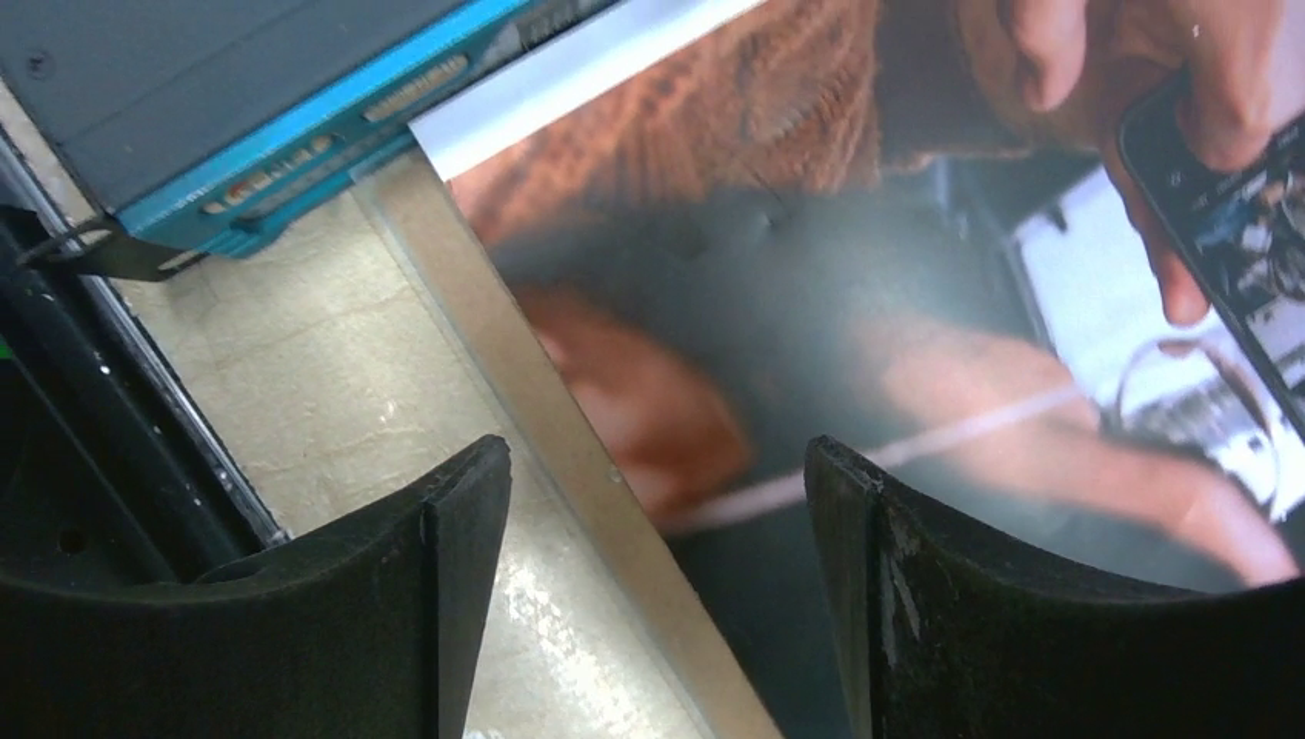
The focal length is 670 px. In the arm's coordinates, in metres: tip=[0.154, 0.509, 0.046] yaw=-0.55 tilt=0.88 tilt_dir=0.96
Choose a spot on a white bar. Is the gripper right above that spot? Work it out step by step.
White bar: at (640, 30)
Where the gripper would land: (651, 434)
Offset right in the image: about -0.003 m
Offset up in the image: about 0.104 m
Image right, in the arm's axes = (cos(yaw), sin(yaw)) = (cos(-0.55), sin(-0.55)) = (0.853, -0.523)
Image up, in the arm's axes = (-sin(yaw), cos(yaw)) = (0.523, 0.853)
Move = offset right * image right + offset up * image up = -0.003 * (0.853, -0.523) + 0.104 * (0.523, 0.853) = (0.052, 0.090) m
Target = tip + move = (0.154, 0.509) + (0.052, 0.090) = (0.206, 0.599) m
Length of the move = sqrt(0.052^2 + 0.090^2) = 0.104 m
Lined up (within 0.02 m)? 0.104 >= 0.02, so no
